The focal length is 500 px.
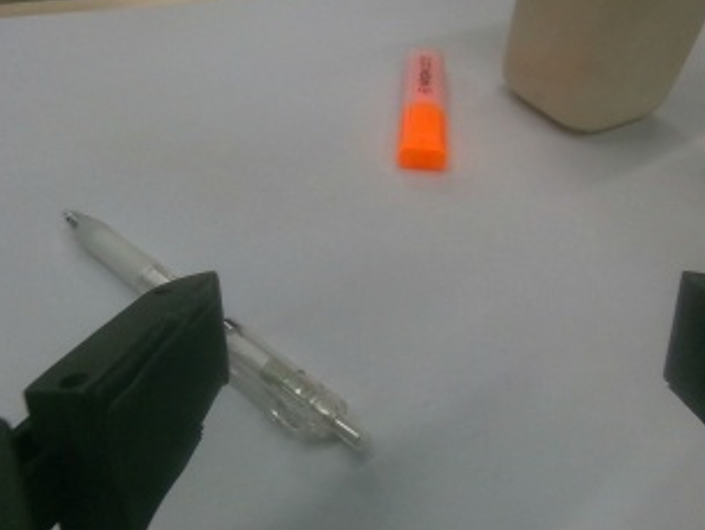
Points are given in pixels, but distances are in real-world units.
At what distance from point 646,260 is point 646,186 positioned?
0.058 m

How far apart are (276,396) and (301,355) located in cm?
1.8

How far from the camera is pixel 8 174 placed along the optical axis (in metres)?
0.234

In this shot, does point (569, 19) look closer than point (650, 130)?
Yes

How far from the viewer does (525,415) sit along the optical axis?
15.4cm

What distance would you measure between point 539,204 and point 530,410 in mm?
109

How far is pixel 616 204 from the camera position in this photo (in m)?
0.229

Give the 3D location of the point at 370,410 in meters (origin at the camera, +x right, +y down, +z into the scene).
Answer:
(0.006, 0.045, 0.155)

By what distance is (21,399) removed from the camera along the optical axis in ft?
0.517

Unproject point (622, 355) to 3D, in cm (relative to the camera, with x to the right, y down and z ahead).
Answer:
(9.6, 3.2, 16.9)

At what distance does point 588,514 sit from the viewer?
133 millimetres

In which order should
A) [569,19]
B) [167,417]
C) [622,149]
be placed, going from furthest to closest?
[622,149] → [569,19] → [167,417]

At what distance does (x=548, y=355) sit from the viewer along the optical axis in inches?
6.68

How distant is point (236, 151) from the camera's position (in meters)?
0.250

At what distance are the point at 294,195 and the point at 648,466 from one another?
169mm

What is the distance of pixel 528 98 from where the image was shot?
0.933ft

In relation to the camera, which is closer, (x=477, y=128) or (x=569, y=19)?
(x=569, y=19)

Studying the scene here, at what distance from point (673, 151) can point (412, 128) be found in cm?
15.1

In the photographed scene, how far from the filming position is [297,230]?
212 millimetres

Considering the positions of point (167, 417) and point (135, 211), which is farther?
point (135, 211)

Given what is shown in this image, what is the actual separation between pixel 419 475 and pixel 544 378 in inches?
2.15

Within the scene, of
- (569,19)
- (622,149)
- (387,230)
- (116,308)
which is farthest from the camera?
(622,149)

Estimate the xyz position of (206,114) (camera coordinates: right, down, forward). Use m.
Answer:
(-0.077, -0.080, 0.274)
